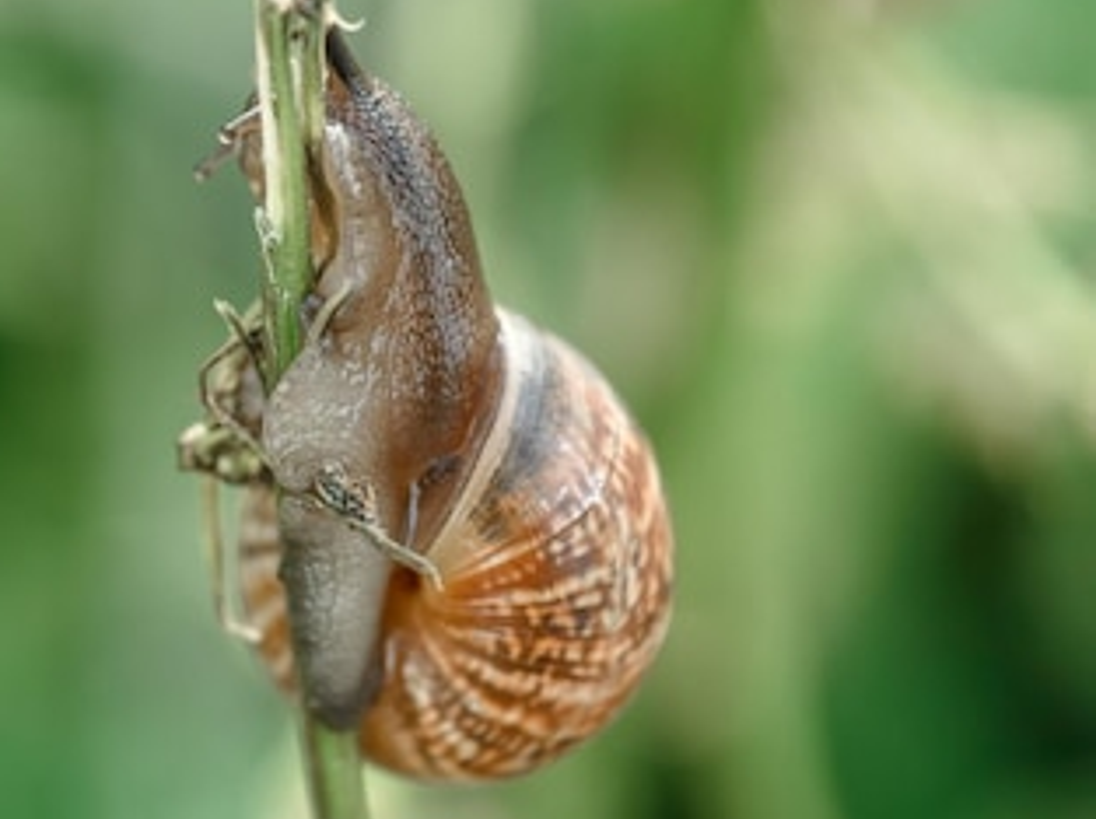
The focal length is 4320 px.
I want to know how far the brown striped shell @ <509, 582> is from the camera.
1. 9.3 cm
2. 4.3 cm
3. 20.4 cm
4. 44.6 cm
3.
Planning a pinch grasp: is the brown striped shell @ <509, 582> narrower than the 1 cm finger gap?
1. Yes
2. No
2.
